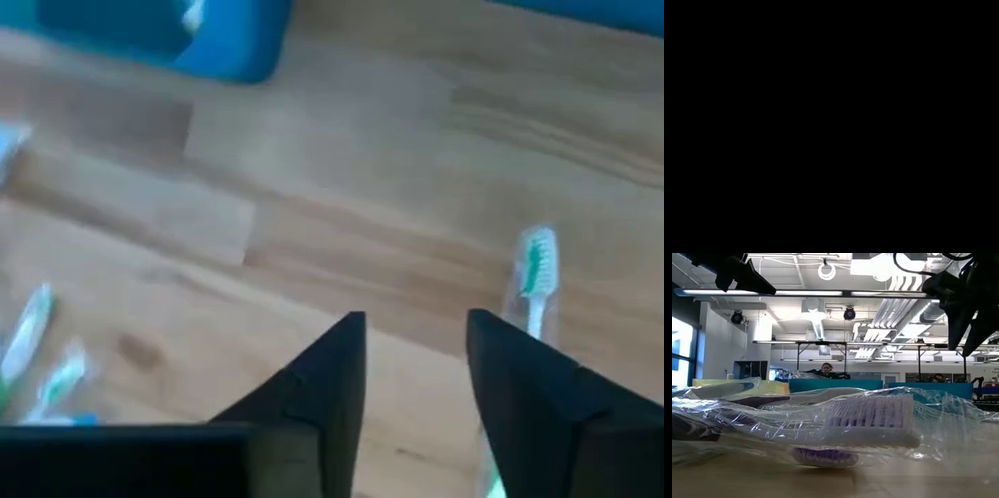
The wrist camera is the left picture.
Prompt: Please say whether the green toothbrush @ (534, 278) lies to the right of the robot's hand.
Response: yes

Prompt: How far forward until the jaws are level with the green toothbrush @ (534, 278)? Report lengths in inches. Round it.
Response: 3 inches

